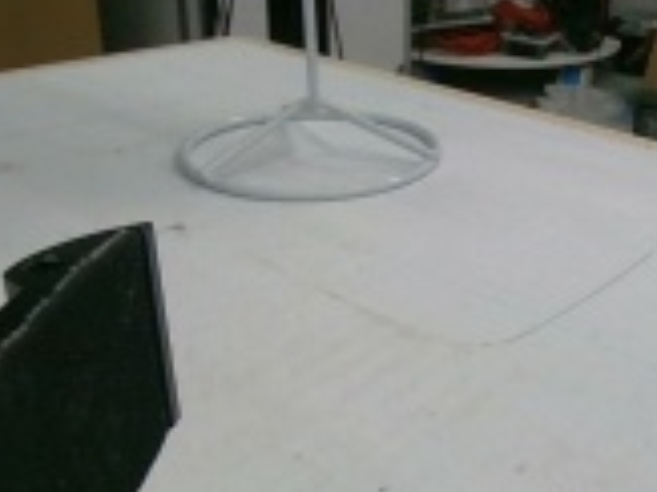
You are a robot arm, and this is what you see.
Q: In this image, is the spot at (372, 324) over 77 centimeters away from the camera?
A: Nope.
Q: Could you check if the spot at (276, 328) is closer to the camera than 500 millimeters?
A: Yep.
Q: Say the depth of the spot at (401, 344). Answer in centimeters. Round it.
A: 30 centimeters.
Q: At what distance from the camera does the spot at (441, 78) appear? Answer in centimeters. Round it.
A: 304 centimeters.
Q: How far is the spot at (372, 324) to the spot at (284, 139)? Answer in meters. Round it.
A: 0.22 meters.
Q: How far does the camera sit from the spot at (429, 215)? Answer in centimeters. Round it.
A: 40 centimeters.
